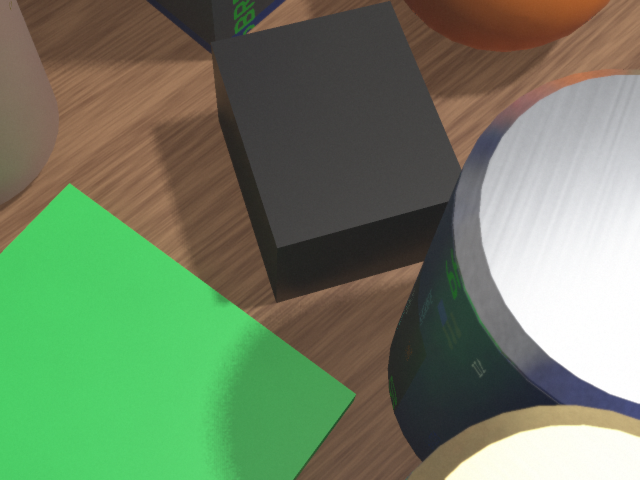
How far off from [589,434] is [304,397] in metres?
0.12

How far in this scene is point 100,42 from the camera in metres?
0.30

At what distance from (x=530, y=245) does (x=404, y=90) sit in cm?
10.1

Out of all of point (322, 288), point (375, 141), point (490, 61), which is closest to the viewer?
point (375, 141)

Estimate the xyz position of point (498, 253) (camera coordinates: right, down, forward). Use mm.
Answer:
(32, 2, 160)

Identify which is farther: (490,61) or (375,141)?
(490,61)

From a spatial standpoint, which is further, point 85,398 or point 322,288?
point 322,288

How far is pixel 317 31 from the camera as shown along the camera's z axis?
25.9cm

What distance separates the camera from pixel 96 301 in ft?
0.85

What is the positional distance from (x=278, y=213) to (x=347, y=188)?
2.0cm

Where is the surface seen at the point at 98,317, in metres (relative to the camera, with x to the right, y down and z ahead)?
(-0.063, 0.022, 0.258)

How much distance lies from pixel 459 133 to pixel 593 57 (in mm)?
58

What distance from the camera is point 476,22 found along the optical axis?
0.890ft

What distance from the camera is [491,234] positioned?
162 mm

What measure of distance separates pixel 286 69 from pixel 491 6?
0.208 feet

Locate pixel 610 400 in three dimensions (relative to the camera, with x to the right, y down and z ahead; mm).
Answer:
(49, 27, 152)

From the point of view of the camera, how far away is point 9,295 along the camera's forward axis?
0.850 feet

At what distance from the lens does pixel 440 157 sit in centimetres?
24.5

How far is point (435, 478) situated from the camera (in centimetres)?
13.4

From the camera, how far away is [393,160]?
0.799 feet

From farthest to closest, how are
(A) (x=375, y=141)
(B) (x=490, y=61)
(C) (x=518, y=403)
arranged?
(B) (x=490, y=61)
(A) (x=375, y=141)
(C) (x=518, y=403)

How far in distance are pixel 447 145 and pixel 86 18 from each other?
13.8cm

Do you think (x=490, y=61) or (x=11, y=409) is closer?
(x=11, y=409)
